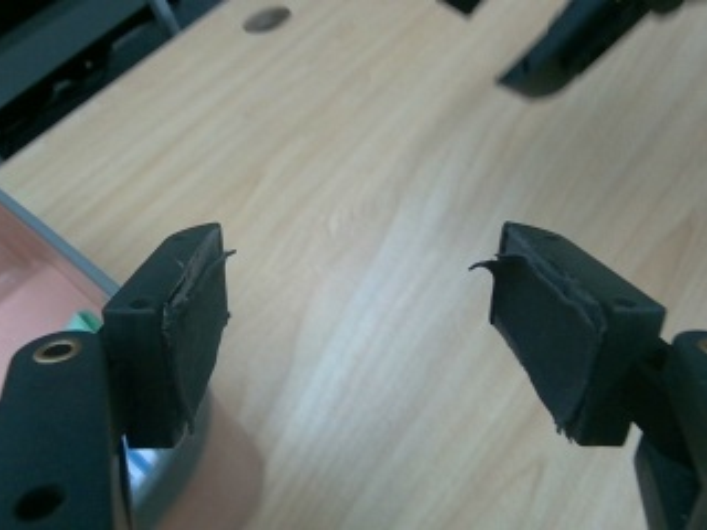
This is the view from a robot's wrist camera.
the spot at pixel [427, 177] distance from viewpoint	297 mm
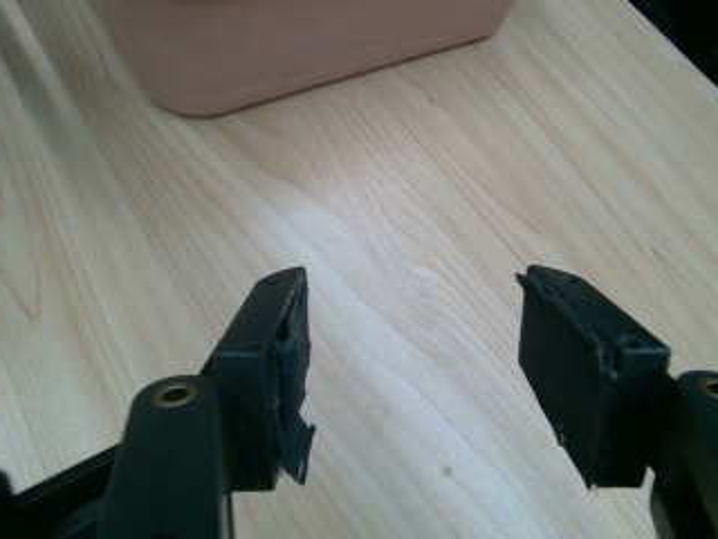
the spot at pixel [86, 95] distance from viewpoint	243 mm
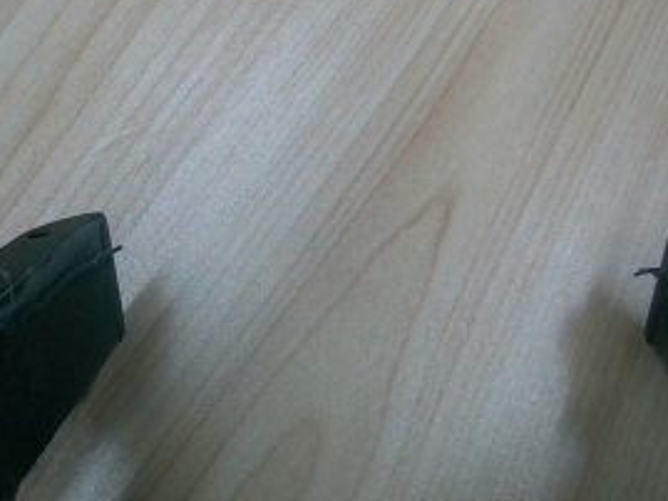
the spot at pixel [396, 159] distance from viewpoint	109 mm
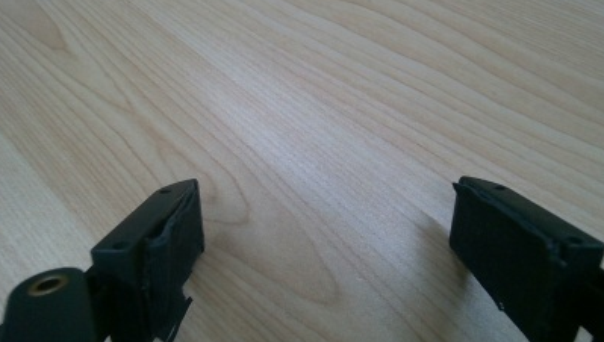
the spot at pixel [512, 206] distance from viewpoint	68 mm
